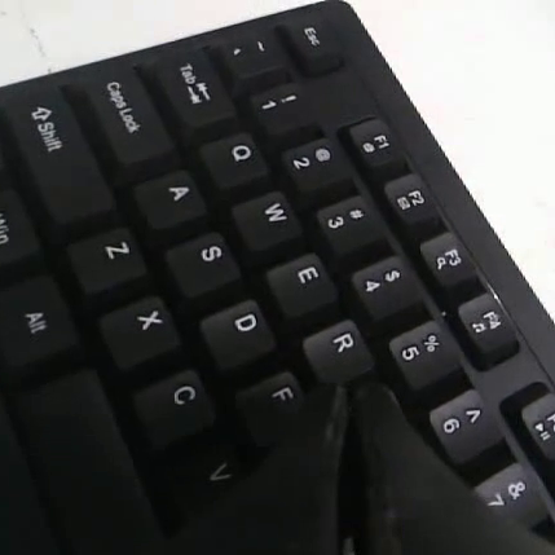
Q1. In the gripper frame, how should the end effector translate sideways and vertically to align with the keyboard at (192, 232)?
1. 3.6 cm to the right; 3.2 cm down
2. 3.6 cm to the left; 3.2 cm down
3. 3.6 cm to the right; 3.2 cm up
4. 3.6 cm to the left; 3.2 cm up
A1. 4

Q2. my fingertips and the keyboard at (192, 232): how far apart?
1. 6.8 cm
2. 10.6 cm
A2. 1

